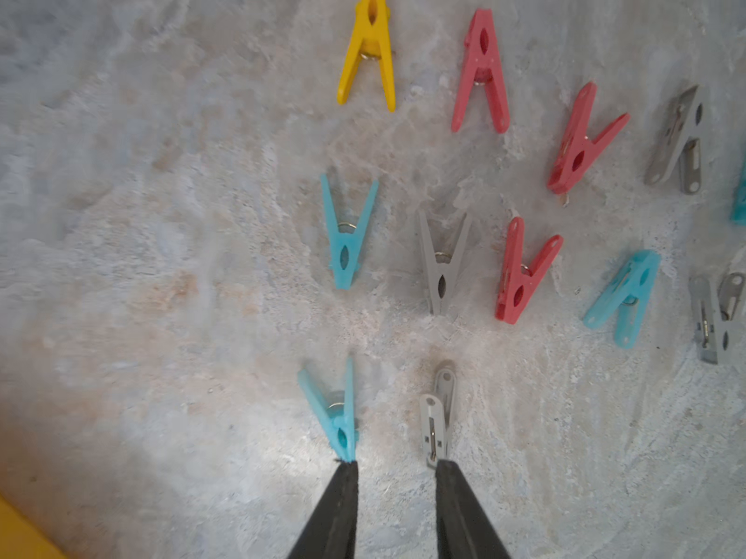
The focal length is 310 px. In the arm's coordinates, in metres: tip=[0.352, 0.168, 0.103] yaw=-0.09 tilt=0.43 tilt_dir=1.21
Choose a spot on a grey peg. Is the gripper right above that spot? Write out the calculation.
Grey peg: pixel (443, 270)
Going straight down, the gripper lands at: (379, 379)
Error right in the image ≈ 0.033 m
Error up in the image ≈ 0.060 m
Image right, in the arm's axes = (cos(yaw), sin(yaw)) = (cos(-0.09), sin(-0.09)) = (0.996, -0.090)
Image up, in the arm's axes = (-sin(yaw), cos(yaw)) = (0.090, 0.996)
Move = error right * image right + error up * image up = 0.033 * (0.996, -0.090) + 0.060 * (0.090, 0.996) = (0.038, 0.057) m
Target = tip + move = (0.352, 0.168) + (0.038, 0.057) = (0.390, 0.225) m
Distance to move = sqrt(0.038^2 + 0.057^2) = 0.069 m
Lined up (within 0.02 m)? 0.069 >= 0.02, so no
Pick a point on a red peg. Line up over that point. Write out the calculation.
Red peg: pixel (579, 150)
Going straight down, the gripper lands at: (379, 379)
Error right in the image ≈ 0.109 m
Error up in the image ≈ 0.123 m
Image right, in the arm's axes = (cos(yaw), sin(yaw)) = (cos(-0.09), sin(-0.09)) = (0.996, -0.090)
Image up, in the arm's axes = (-sin(yaw), cos(yaw)) = (0.090, 0.996)
Move = error right * image right + error up * image up = 0.109 * (0.996, -0.090) + 0.123 * (0.090, 0.996) = (0.120, 0.113) m
Target = tip + move = (0.352, 0.168) + (0.120, 0.113) = (0.472, 0.281) m
Distance to move = sqrt(0.120^2 + 0.113^2) = 0.165 m
Lined up before moving (within 0.02 m)? 0.165 >= 0.02, so no
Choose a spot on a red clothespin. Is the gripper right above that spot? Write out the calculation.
Red clothespin: pixel (483, 72)
Going straight down, the gripper lands at: (379, 379)
Error right in the image ≈ 0.053 m
Error up in the image ≈ 0.158 m
Image right, in the arm's axes = (cos(yaw), sin(yaw)) = (cos(-0.09), sin(-0.09)) = (0.996, -0.090)
Image up, in the arm's axes = (-sin(yaw), cos(yaw)) = (0.090, 0.996)
Move = error right * image right + error up * image up = 0.053 * (0.996, -0.090) + 0.158 * (0.090, 0.996) = (0.067, 0.153) m
Target = tip + move = (0.352, 0.168) + (0.067, 0.153) = (0.419, 0.321) m
Distance to move = sqrt(0.067^2 + 0.153^2) = 0.167 m
Lined up (within 0.02 m)? 0.167 >= 0.02, so no
